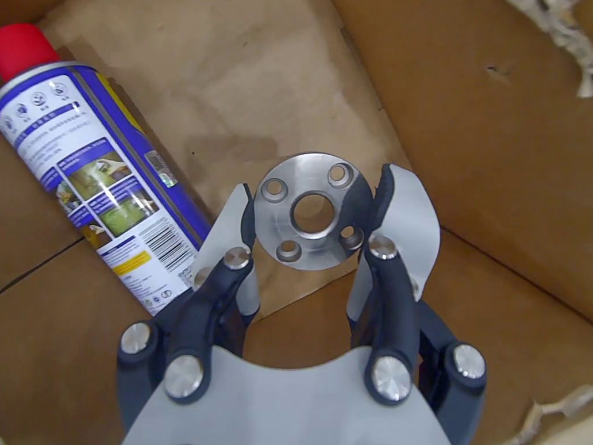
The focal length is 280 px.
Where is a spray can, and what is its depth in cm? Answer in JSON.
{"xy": [65, 121], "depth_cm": 13.6}
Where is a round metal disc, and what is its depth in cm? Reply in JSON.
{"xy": [302, 176], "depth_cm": 11.2}
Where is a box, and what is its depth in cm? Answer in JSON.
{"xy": [261, 28], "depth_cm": 18.7}
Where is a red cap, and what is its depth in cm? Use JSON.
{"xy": [16, 47], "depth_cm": 13.8}
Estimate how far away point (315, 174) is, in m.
0.11
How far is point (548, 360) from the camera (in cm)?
10.9
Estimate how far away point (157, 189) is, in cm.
15.8
